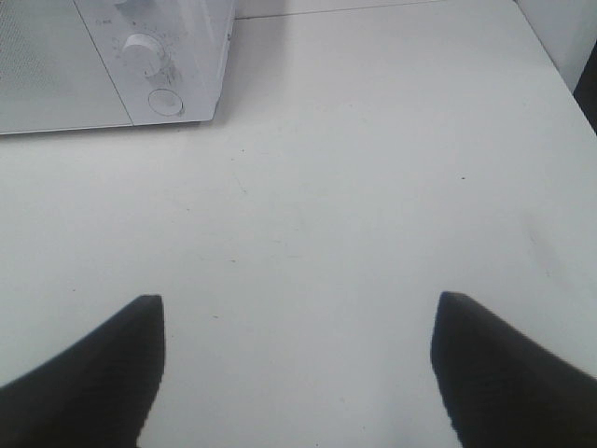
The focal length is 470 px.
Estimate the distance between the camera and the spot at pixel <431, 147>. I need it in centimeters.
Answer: 49.2 cm
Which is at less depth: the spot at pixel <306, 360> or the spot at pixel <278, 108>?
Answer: The spot at pixel <306, 360>
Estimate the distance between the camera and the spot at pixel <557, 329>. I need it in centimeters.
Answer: 36.0 cm
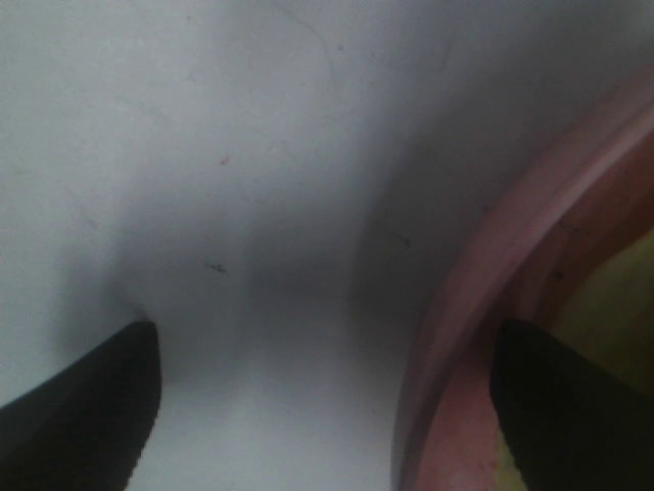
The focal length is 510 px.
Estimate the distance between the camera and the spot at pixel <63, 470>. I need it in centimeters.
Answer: 7.8 cm
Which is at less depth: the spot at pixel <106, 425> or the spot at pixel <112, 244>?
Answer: The spot at pixel <106, 425>
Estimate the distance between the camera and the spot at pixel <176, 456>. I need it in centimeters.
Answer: 13.9 cm
